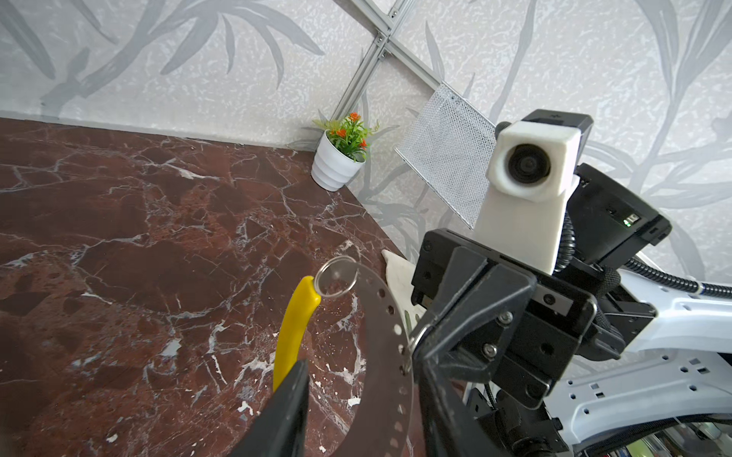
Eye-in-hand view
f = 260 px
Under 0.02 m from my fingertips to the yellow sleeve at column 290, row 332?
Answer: Nope.
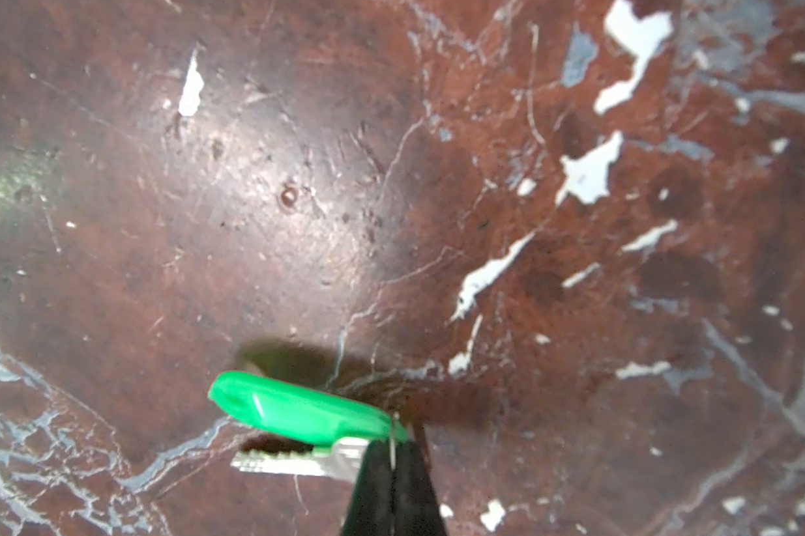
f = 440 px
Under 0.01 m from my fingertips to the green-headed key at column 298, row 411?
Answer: Nope.
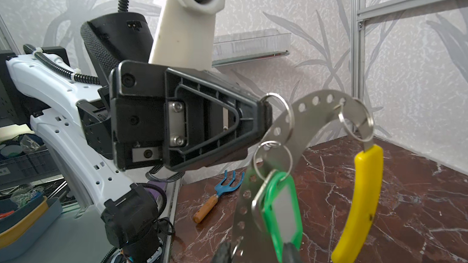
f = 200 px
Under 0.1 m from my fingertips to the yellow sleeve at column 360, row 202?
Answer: Yep.
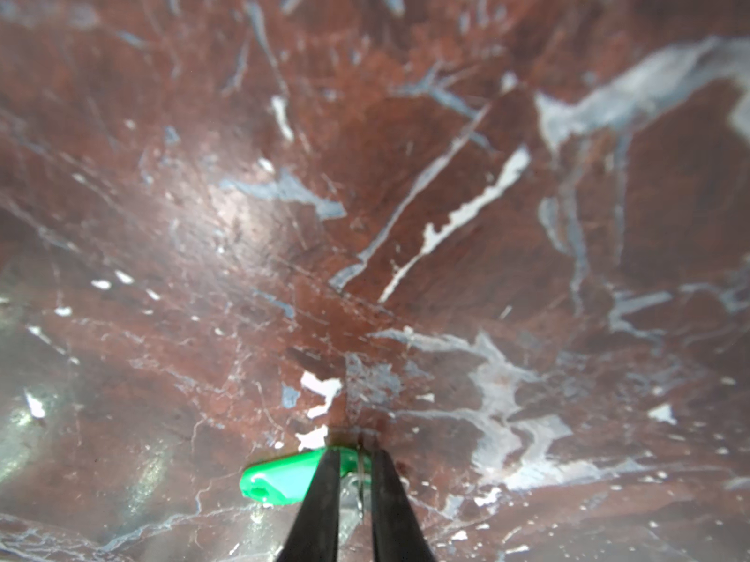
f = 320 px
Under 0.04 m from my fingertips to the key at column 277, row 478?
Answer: Yep.
